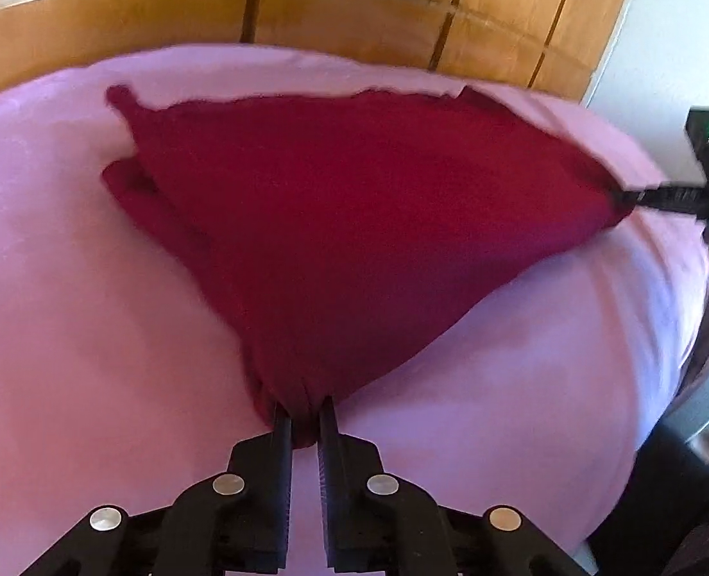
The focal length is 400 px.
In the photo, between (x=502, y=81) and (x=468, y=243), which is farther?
(x=502, y=81)

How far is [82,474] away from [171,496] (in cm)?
4.0

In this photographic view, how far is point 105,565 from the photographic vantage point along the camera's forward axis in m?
0.04

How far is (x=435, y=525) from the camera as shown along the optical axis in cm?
6.4

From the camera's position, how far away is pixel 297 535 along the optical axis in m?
0.13

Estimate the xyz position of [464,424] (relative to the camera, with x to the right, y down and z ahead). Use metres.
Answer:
(0.054, 0.065, 0.178)

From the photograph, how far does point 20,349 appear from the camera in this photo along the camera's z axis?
0.461 feet

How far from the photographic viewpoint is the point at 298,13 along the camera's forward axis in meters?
0.51

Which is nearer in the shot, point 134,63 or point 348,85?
point 134,63

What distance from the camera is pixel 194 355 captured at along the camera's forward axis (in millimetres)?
171

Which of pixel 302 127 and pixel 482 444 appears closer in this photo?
pixel 482 444

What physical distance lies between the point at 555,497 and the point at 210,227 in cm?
22.5

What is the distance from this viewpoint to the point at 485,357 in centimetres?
20.8

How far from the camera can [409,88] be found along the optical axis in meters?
0.55

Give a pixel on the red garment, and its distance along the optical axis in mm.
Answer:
(368, 217), 207 mm

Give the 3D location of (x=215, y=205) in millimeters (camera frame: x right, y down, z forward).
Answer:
(-70, -43, 190)

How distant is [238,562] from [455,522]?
0.05m

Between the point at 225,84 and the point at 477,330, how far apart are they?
37.1 centimetres
